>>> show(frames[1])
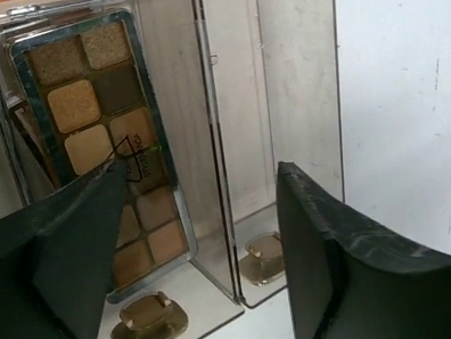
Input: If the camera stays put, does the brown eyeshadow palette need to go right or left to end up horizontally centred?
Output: Right.
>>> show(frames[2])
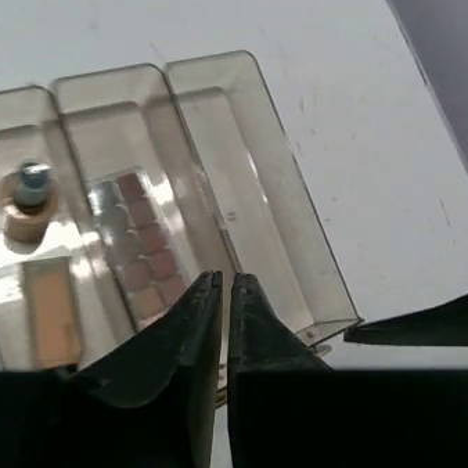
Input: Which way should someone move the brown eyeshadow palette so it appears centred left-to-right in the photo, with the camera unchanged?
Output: Right.
